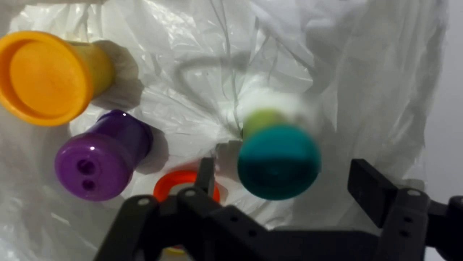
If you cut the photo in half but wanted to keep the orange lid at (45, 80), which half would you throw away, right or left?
right

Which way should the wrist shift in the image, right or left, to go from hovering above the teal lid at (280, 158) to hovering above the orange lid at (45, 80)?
left

